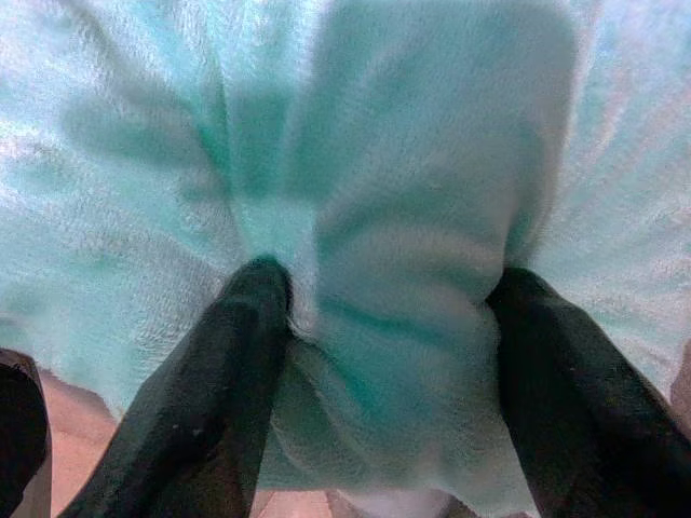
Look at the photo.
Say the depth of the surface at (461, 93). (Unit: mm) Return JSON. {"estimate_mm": 76}
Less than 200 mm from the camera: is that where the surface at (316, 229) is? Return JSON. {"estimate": true}
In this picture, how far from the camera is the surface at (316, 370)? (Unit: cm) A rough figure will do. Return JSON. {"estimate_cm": 9}
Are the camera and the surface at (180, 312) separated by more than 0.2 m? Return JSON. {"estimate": false}
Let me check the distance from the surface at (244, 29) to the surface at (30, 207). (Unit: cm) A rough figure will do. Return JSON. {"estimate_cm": 6}
